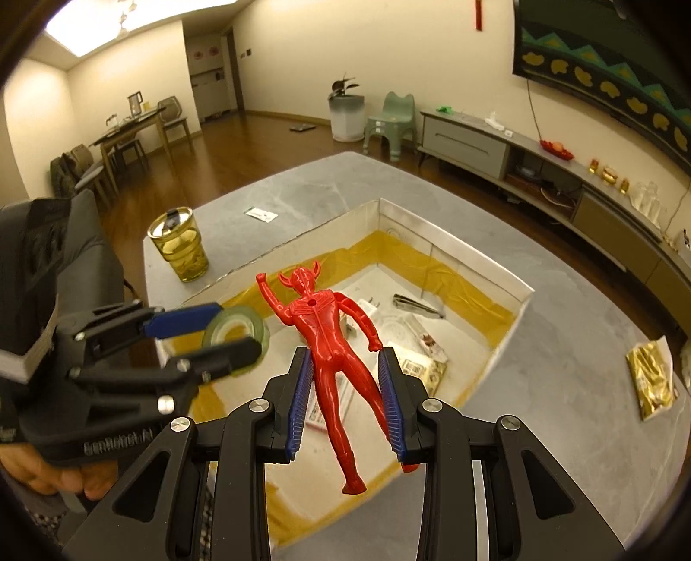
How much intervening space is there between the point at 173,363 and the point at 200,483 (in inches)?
2.56

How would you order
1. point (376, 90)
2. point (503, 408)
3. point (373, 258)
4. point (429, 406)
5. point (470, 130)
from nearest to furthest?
point (429, 406), point (503, 408), point (373, 258), point (470, 130), point (376, 90)

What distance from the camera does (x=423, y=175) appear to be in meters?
1.701

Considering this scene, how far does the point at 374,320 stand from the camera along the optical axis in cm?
34.9

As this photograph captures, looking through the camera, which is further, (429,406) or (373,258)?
(373,258)

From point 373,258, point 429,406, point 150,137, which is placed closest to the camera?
point 429,406

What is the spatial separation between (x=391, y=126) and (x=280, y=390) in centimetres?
204.3

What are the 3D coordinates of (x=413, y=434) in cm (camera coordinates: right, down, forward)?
(2.2, 4.5, 6.9)

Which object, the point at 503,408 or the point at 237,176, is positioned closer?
the point at 503,408

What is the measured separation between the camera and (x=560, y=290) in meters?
0.361

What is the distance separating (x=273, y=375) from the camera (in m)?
0.301

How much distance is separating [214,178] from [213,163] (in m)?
0.473

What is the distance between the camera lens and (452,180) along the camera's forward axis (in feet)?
5.397

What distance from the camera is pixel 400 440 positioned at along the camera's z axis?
6.9 centimetres

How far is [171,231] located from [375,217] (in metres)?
0.312

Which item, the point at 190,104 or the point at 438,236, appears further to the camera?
the point at 190,104

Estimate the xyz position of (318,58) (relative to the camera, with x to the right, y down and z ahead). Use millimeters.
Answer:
(-269, -2569, 2176)

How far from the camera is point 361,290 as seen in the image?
15.12 inches

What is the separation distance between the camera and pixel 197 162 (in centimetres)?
237.8

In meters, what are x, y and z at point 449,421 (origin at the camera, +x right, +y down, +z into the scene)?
(0.033, 0.041, 0.068)

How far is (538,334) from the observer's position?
1.017 ft

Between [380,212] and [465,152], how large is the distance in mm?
1458

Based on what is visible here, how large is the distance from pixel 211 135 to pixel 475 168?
380.8cm
